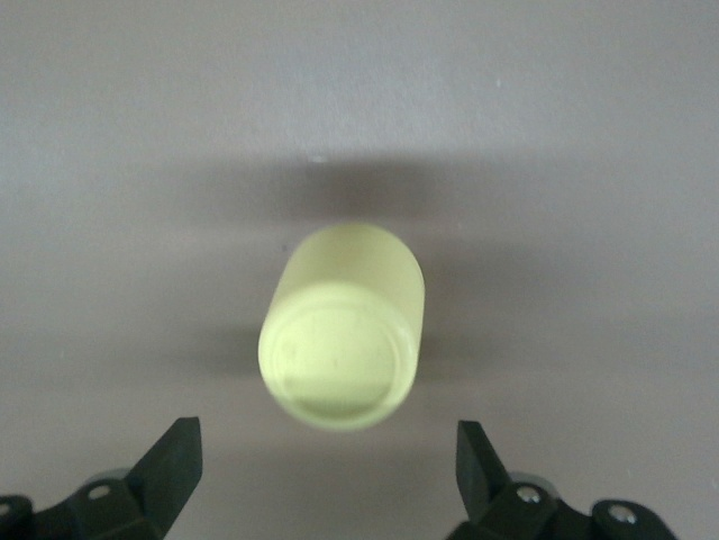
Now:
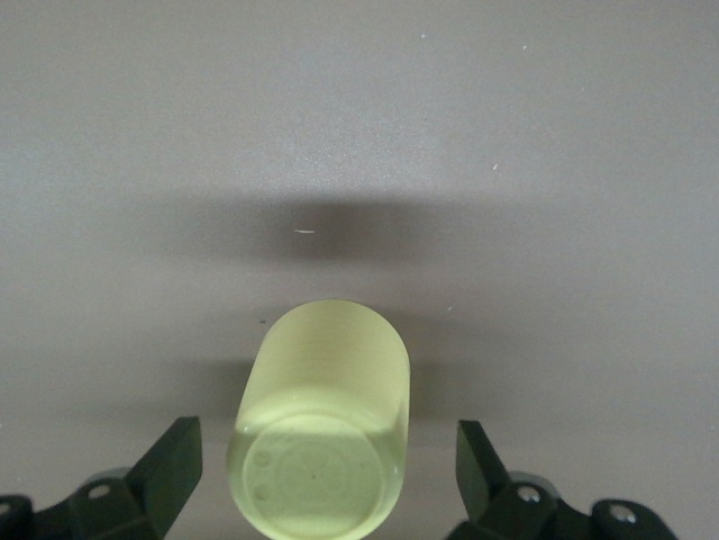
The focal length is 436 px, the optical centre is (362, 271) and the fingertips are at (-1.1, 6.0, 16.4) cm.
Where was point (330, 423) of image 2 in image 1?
[348, 315]
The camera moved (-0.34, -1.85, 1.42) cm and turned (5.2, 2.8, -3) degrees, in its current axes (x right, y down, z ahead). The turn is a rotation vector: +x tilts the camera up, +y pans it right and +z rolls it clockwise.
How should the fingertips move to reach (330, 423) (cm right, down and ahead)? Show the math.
Match in image 1: (348, 315)
Lens distortion: small
With the camera's turn undone = (348, 315) rotated by (-5.2, -2.8, 3) degrees = (323, 354)
Parallax in y = 354 - 423 = -69 px
Pixels from centre = 354 - 271 = 83 px
Depth = (focal length * move down - pixels from centre * move ahead) / parallax = (436 * (-1.85) - 83 * 1.42) / (-69) = (-806.6 - 117.86) / (-69) = -924.46 / (-69) = 13.4 cm
Right of the camera = (x - centre x) * depth / focal length = (330 - 362) * 13.4 / 436 = -1.0 cm
Down from the camera = (y - centre y) * depth / focal length = (423 - 271) * 13.4 / 436 = 4.7 cm
Offset = (right, down, depth) - fingertips = (-1.0, 4.7, 13.4) - (-1.1, 6.0, 16.4) = (0.1, -1.3, -3.0) cm
Would the fingertips close on that exact spot? maybe
